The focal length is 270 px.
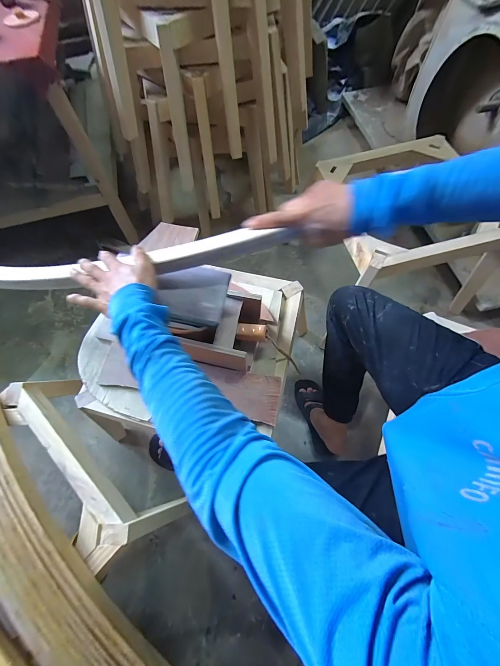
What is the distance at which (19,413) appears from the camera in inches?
23.33

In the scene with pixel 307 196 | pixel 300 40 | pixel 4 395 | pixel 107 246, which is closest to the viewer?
pixel 307 196

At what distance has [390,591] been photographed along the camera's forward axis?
0.458ft

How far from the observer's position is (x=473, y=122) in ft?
3.659

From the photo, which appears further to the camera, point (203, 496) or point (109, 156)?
point (109, 156)

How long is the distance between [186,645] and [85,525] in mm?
525

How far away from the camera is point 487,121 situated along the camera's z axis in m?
1.108

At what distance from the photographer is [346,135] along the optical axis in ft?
5.368

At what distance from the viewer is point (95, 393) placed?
589mm

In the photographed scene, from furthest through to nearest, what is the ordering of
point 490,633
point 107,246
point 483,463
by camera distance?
1. point 107,246
2. point 483,463
3. point 490,633

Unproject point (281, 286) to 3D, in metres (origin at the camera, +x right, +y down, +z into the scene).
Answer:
(0.080, -0.121, 0.716)

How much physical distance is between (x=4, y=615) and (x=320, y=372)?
948 millimetres

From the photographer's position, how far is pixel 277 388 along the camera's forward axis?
58.2 centimetres

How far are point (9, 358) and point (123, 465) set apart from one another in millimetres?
676

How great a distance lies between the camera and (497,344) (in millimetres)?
635

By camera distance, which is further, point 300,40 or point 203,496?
point 300,40

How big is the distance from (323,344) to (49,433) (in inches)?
34.87

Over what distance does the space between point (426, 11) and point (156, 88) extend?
4.041 ft

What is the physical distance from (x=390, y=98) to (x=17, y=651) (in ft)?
7.973

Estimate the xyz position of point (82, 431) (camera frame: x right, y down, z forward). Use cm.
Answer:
(-61.7, 36.1, 94.4)

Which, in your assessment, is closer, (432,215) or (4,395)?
(432,215)

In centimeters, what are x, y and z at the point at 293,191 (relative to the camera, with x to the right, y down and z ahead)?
(21.0, -71.1, 137.1)

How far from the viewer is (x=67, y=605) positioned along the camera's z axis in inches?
16.46
